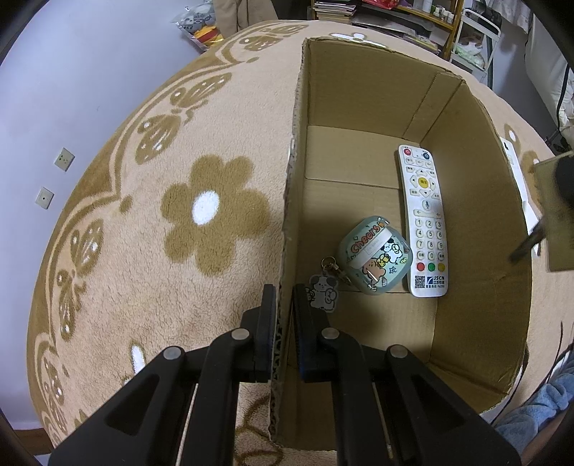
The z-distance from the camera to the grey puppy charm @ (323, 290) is 172 mm.
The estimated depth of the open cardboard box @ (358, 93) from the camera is 162 mm.
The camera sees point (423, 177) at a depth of 176 mm.
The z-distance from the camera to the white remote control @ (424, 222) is 165 mm.
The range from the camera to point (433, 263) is 155 mm.
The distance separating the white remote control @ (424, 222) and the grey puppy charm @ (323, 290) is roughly 106 mm.
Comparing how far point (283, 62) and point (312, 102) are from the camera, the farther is point (283, 62).
